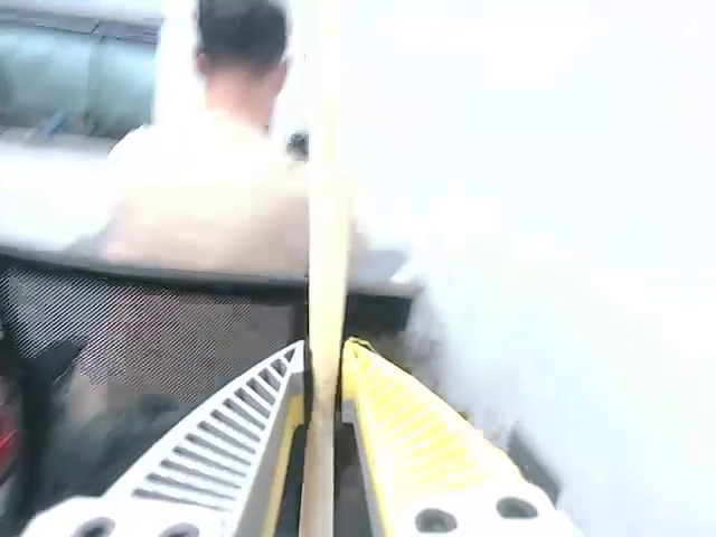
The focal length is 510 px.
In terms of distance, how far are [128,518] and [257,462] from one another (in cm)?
2.2

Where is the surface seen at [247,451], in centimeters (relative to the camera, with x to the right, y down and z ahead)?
(-1.7, 3.3, 8.8)

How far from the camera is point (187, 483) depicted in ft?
0.264

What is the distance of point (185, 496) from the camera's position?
0.078 m

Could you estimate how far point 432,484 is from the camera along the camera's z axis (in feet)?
0.262

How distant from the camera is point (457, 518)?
7.1cm

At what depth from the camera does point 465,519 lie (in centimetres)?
7.2

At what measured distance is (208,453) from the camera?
87mm

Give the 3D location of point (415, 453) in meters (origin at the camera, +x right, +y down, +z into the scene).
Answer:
(0.012, 0.033, 0.088)

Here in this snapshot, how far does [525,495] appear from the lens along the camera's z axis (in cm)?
7.5

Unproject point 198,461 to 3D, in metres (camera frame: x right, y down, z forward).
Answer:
(-0.025, 0.033, 0.085)

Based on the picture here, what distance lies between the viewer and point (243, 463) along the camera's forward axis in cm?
8.5

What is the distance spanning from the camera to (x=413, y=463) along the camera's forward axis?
85mm
